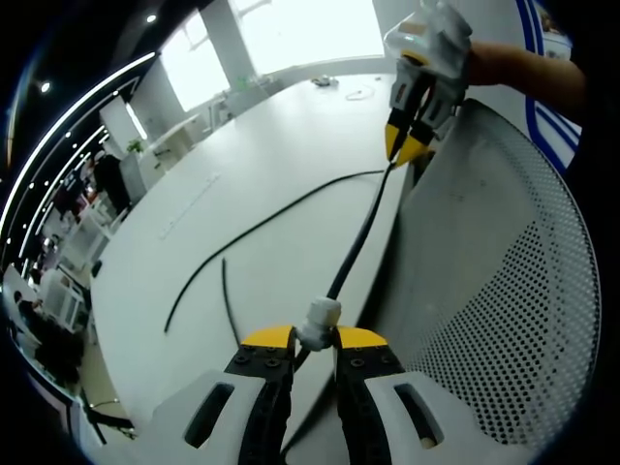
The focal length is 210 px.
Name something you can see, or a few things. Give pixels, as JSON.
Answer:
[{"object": "black cable", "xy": [354, 257]}, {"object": "white cable gland", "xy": [319, 319]}]

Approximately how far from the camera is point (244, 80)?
2163 mm

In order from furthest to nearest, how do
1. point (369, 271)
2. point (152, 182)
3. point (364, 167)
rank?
point (152, 182) > point (364, 167) > point (369, 271)

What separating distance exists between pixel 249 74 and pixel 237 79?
229 mm

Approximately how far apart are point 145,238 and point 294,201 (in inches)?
21.82

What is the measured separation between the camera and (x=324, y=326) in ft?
0.355

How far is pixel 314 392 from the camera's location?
0.653 feet

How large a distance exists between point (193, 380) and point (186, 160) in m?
1.077

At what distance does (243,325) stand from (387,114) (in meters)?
0.782

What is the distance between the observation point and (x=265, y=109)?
3.607 ft

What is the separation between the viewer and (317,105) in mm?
883

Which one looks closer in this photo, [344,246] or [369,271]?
[369,271]

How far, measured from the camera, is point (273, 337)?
3.55 inches

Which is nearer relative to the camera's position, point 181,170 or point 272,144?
point 272,144

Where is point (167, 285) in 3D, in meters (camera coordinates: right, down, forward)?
(-0.333, 0.116, 0.373)

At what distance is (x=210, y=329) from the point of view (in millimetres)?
286

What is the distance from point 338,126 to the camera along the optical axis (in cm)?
63.9

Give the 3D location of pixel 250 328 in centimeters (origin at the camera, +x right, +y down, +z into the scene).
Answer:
(-9.4, 14.2, 27.6)
